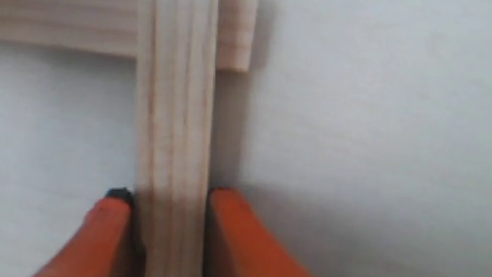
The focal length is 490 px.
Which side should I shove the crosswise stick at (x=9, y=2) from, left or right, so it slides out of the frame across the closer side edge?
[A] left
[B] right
B
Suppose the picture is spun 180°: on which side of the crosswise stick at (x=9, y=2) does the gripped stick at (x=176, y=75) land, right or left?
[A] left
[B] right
A
